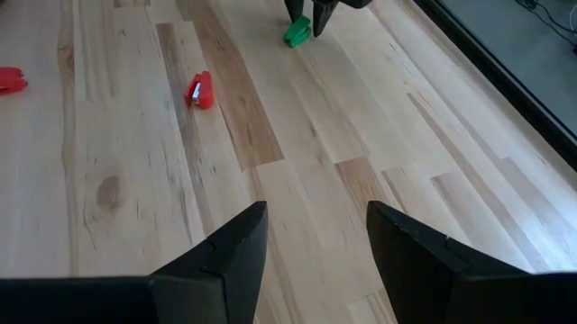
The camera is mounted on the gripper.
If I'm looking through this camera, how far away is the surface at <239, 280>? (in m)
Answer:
Around 0.069 metres.
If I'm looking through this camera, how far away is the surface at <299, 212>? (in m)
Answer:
Around 0.256 metres.
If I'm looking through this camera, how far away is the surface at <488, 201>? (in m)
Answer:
Around 0.293 metres.
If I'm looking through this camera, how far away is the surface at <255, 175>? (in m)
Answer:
Around 0.269 metres.
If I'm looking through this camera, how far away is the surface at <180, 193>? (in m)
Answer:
Around 0.248 metres.
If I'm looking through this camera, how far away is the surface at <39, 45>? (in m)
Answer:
Around 0.310 metres.
